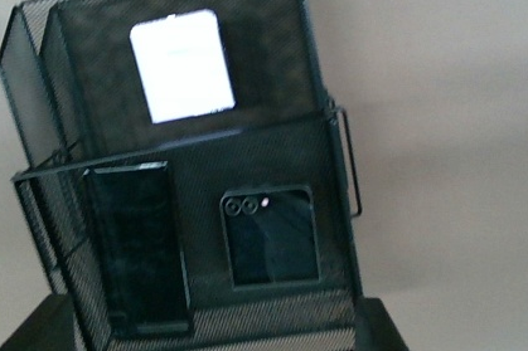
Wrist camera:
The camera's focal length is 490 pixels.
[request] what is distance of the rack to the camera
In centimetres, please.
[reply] Approximately 46.2 cm.
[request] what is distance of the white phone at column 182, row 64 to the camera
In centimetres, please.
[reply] Approximately 49.4 cm.
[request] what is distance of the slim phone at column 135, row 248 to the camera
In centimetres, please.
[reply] Approximately 45.0 cm.
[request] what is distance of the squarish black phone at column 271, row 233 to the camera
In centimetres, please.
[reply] Approximately 38.4 cm.
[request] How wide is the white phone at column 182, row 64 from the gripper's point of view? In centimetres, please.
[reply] Approximately 9.0 cm.
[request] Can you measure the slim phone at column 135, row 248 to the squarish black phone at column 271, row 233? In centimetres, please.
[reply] Approximately 14.2 cm.
